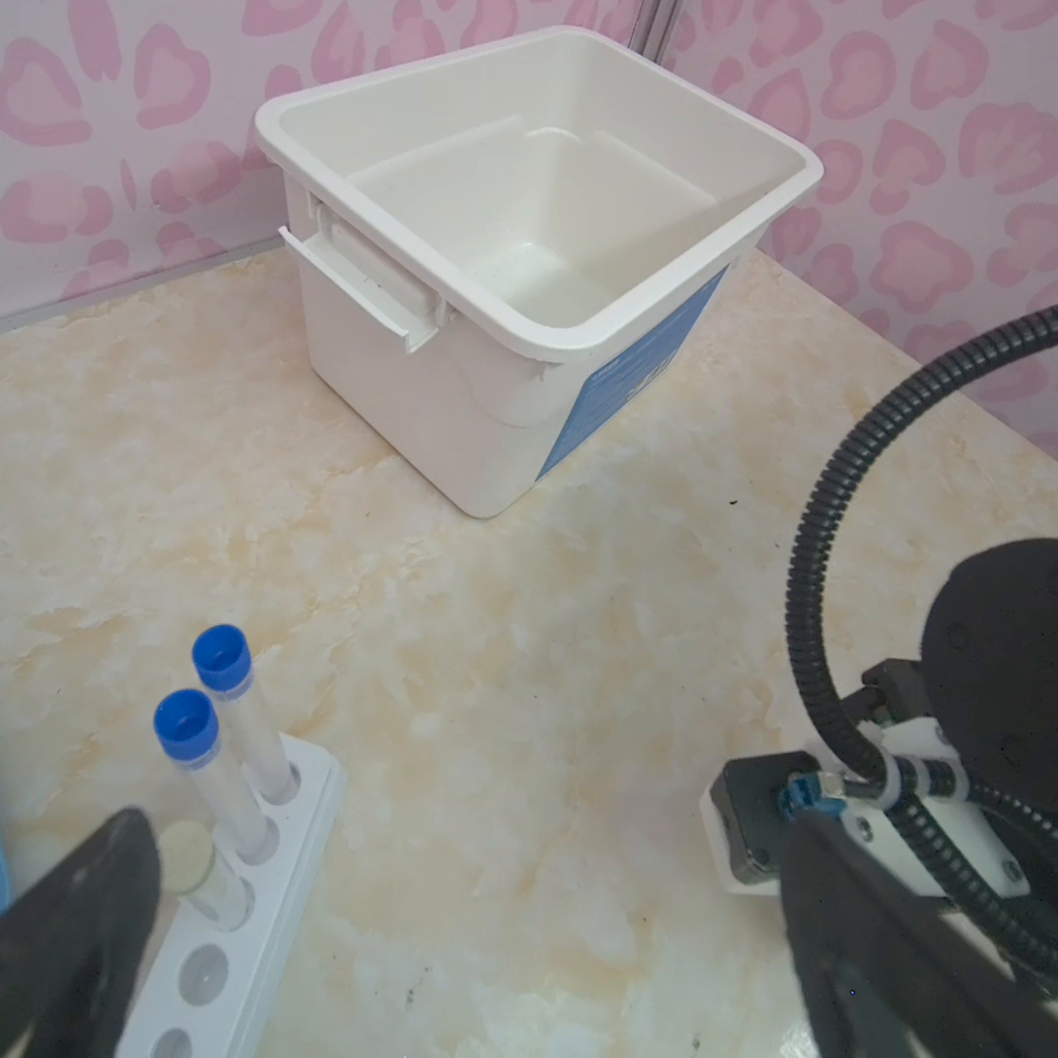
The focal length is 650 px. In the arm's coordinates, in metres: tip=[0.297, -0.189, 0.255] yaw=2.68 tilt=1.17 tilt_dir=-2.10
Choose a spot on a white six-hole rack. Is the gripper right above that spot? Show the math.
White six-hole rack: pixel (261, 881)
Where the gripper would land: (359, 996)
Error right in the picture ≈ -0.043 m
Error up in the picture ≈ 0.031 m
Picture right, in the arm's axes = (cos(yaw), sin(yaw)) = (cos(2.68), sin(2.68)) = (-0.895, 0.445)
Picture up, in the arm's axes = (-sin(yaw), cos(yaw)) = (-0.445, -0.895)
Move = error right × picture right + error up × picture up = -0.043 × (-0.895, 0.445) + 0.031 × (-0.445, -0.895) = (0.025, -0.047) m
Target = tip + move = (0.297, -0.189) + (0.025, -0.047) = (0.322, -0.236) m
Distance to move = √(0.025² + (-0.047)²) = 0.053 m
Lined up (within 0.02 m)? 0.053 ≥ 0.02, so no
